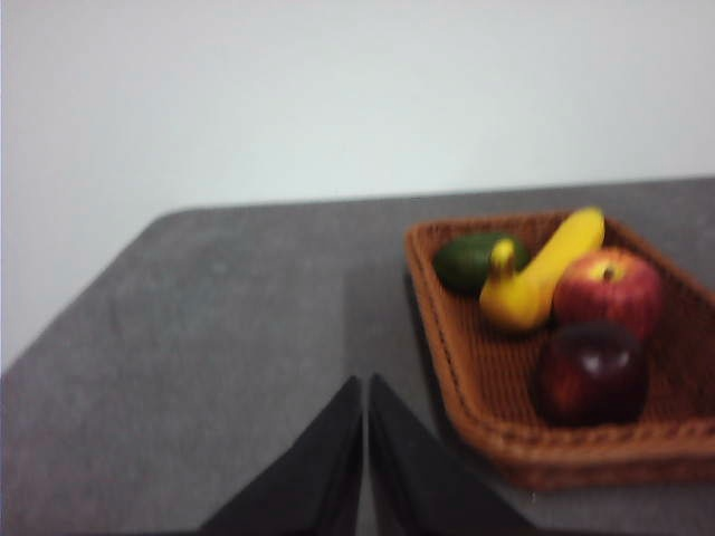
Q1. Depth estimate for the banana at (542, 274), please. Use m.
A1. Looks like 0.394 m.

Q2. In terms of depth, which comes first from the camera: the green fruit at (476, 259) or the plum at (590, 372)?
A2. Going with the plum.

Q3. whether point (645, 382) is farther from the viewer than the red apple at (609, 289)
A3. No

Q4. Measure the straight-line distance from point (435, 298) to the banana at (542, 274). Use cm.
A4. Roughly 10.0 cm in a straight line.

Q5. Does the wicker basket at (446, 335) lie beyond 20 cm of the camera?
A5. Yes

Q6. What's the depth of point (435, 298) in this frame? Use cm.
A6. The depth is 35.0 cm.

